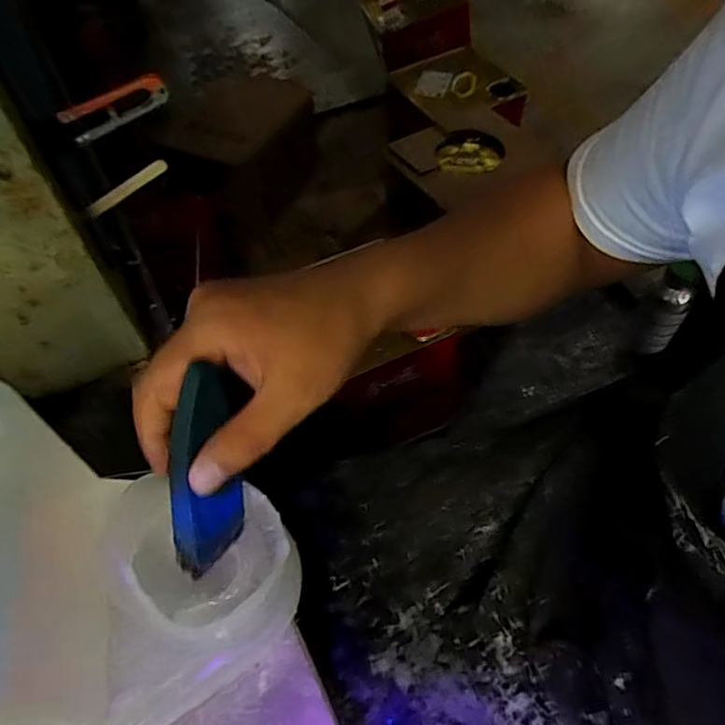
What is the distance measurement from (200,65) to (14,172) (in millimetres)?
1567

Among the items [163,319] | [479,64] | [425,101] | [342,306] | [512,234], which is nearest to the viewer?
[342,306]

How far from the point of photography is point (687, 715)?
278 millimetres

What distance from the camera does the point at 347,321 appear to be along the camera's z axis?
0.877 ft

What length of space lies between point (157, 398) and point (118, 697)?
0.150 meters

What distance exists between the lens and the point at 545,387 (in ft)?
3.576

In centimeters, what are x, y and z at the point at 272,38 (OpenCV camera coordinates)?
(-27.2, -97.7, 167.1)

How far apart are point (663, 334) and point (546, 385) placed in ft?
0.771

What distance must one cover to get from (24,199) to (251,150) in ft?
3.374

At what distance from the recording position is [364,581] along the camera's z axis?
1.404ft

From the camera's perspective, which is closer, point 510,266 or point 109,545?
point 109,545

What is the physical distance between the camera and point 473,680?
1.352 feet

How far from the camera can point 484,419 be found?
1043 millimetres

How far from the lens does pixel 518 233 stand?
0.358m

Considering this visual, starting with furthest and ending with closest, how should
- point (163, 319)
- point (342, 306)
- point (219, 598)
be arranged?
point (163, 319), point (219, 598), point (342, 306)

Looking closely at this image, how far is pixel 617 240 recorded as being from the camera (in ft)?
1.159

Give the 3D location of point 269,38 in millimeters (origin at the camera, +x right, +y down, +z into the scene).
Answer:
(-279, -971, 1662)

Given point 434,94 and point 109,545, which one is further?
point 434,94

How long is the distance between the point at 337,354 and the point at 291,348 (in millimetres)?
24

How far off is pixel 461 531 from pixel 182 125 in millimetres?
1048

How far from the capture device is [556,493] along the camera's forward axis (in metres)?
0.418

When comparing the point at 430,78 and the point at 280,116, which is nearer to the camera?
the point at 430,78

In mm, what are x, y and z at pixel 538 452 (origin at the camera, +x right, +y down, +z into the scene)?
(141, 72, 444)
